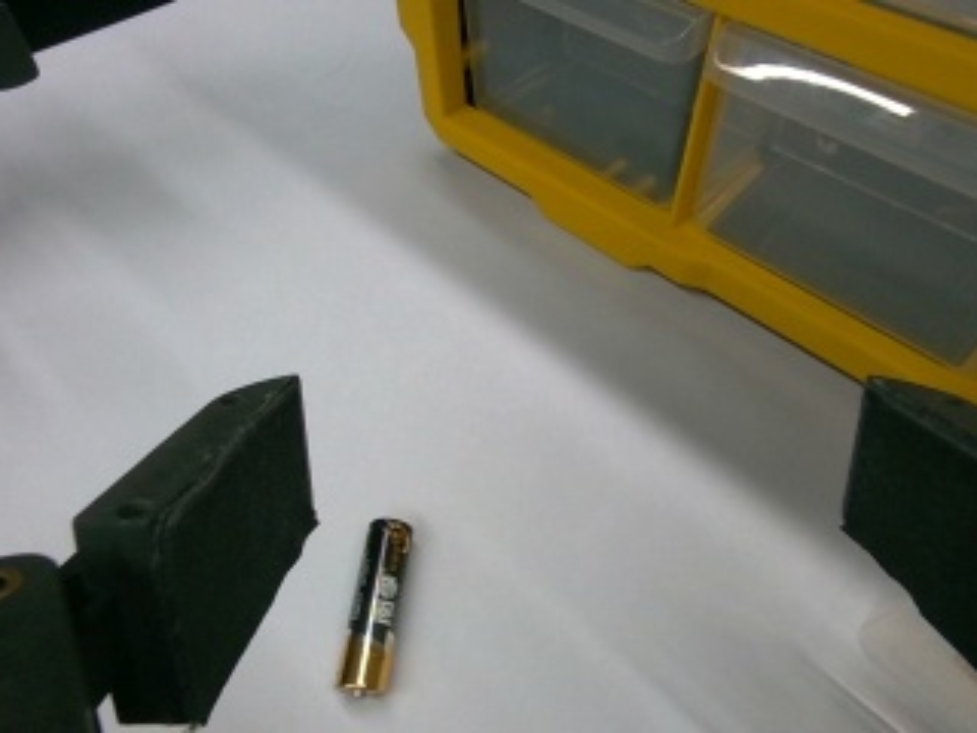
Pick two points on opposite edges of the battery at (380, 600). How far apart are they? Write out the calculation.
Real size ≈ 4.8 cm
Opposite edges: (361, 694), (397, 520)
Apparent size = √((397 − 361)² + (694 − 520)²) = 178 px
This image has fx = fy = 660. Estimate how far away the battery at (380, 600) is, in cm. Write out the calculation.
Depth = focal length × real size / apparent size = 660 × 4.8 / 178 = 17.8 cm
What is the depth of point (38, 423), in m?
0.24
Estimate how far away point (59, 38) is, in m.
0.41
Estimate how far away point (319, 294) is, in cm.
27.4
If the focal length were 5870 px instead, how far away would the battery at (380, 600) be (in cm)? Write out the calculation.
Depth = focal length × real size / apparent size = 5870 × 4.8 / 178 = 158.3 cm
